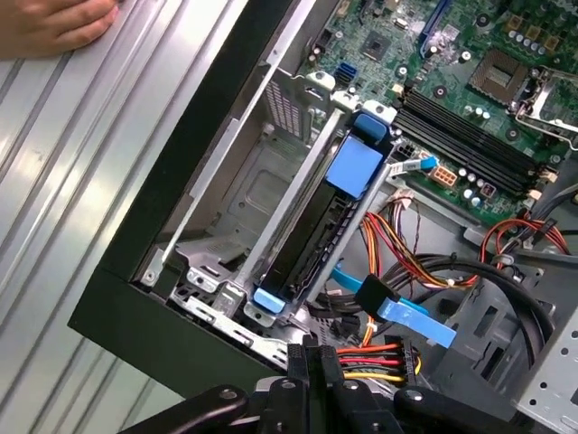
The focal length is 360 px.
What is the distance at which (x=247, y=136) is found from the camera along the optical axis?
29.7 cm

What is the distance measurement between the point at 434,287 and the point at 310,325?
0.451ft

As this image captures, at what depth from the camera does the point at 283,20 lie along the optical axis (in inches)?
6.86

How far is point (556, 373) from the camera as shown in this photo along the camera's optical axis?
7.05 inches

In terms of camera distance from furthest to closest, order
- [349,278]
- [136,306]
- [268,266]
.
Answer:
1. [349,278]
2. [268,266]
3. [136,306]

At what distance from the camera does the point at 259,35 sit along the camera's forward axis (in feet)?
0.566

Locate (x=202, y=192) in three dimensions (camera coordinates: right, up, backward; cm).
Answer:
(-4.4, 1.5, -18.1)

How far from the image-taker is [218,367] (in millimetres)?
175

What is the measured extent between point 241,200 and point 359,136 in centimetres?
17.7

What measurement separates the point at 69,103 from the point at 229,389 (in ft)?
1.197

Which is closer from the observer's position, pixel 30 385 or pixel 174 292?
pixel 174 292

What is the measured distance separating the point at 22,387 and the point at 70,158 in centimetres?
24.0

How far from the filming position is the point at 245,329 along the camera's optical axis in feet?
0.588

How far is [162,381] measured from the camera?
0.581 ft

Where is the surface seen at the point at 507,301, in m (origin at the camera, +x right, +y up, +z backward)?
(0.173, -0.063, -0.281)

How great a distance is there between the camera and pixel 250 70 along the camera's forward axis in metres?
0.173

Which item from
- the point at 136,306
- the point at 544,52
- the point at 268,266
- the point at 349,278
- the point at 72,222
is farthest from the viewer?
the point at 72,222

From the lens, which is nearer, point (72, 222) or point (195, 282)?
point (195, 282)

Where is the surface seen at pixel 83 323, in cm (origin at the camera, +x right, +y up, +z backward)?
(-10.3, -5.1, -17.8)

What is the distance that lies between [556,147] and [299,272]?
284 millimetres

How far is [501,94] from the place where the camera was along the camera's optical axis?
0.321 meters

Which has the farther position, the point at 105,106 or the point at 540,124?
the point at 105,106

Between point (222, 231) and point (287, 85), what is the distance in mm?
177
